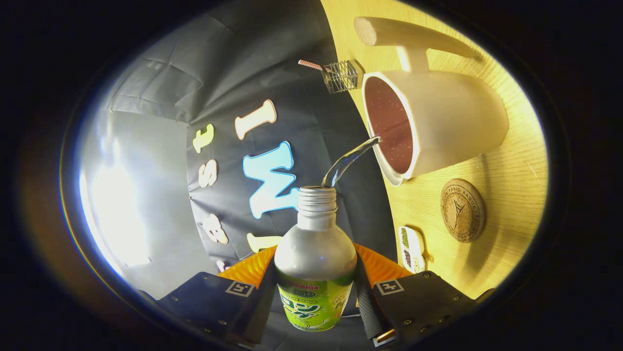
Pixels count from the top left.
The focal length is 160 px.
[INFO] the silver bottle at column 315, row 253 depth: 9.3 cm
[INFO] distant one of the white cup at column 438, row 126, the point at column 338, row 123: The point at column 338, row 123
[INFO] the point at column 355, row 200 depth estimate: 60.1 cm
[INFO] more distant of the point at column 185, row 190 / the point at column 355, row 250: The point at column 185, row 190
